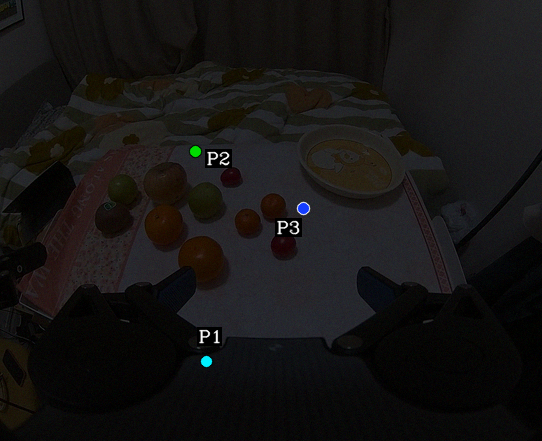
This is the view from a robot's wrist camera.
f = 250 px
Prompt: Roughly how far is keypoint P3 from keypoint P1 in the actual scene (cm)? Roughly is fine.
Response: about 35 cm

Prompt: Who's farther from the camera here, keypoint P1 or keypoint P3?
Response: keypoint P3

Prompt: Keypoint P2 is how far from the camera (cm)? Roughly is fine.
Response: about 49 cm

